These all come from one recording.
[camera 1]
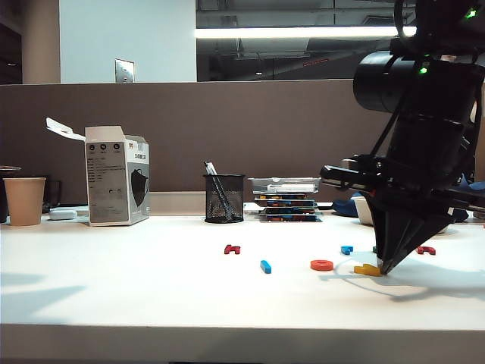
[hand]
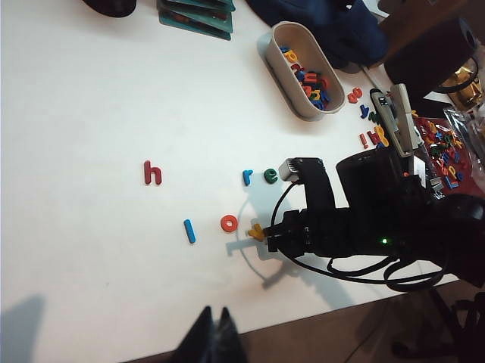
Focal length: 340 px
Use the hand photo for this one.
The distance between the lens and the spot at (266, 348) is one thousand two hundred fifty-two millimetres.
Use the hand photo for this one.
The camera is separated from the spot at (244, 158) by five hundred forty-four millimetres.
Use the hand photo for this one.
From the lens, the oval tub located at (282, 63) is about six hundred six millimetres away.
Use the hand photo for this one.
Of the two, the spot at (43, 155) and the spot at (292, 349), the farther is the spot at (292, 349).
